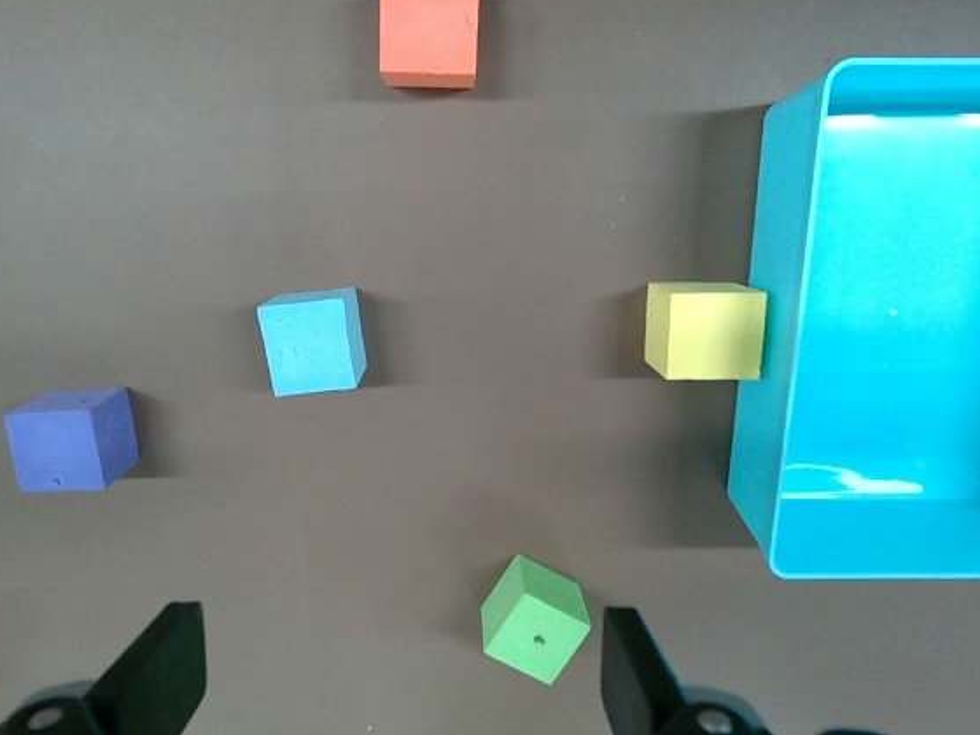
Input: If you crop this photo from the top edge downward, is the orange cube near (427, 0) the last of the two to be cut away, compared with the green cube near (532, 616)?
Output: no
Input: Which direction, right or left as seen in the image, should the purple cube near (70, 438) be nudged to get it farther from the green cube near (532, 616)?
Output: left
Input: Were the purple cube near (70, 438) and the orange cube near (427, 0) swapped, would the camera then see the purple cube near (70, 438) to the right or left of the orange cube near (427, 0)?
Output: right
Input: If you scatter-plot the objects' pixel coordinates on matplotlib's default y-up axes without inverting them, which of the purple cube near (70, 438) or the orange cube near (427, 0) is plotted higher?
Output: the purple cube
